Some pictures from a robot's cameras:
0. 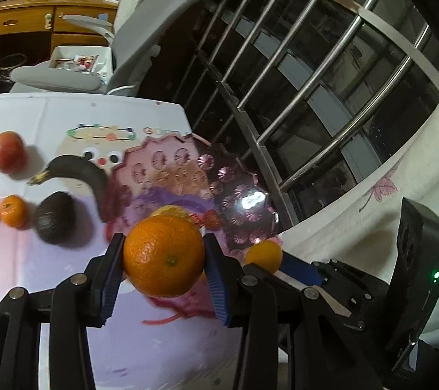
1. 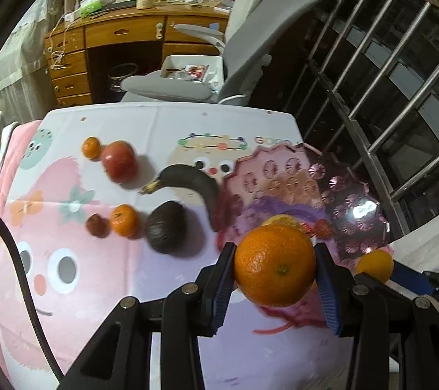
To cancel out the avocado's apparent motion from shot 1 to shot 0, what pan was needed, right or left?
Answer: left
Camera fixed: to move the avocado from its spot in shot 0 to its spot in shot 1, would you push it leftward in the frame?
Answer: no
